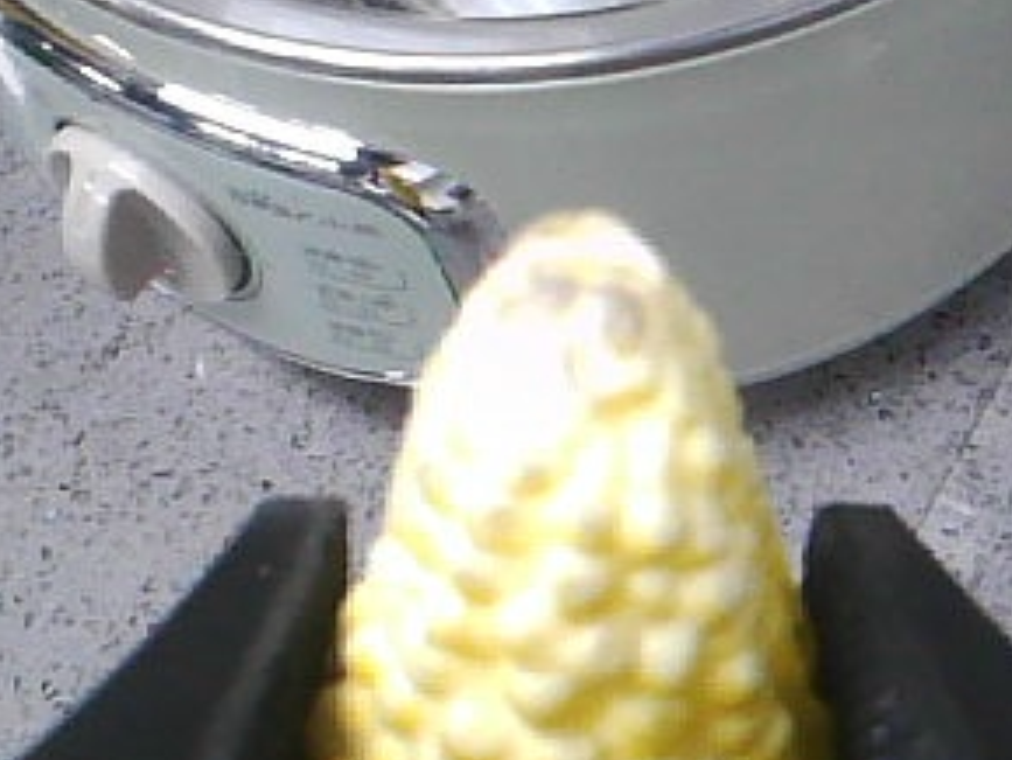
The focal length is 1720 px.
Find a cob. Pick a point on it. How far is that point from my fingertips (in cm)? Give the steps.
Where the fingertips would meet: pixel (579, 618), depth ≈ 12.0 cm
Cob: pixel (572, 733), depth ≈ 8.7 cm
Ahead = object depth − fingertip depth = 8.7 − 12.0 = -3.3 cm
Right of the fingertips ≈ 0.0 cm
Down from the fingertips ≈ -0.2 cm
Straight-line distance = √(ahead² + right² + down²) = √((-3.3)² + 0.0² + (-0.2)²) = 3.3 cm
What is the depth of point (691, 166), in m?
0.258
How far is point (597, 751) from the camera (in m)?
0.087
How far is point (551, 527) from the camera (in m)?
0.086
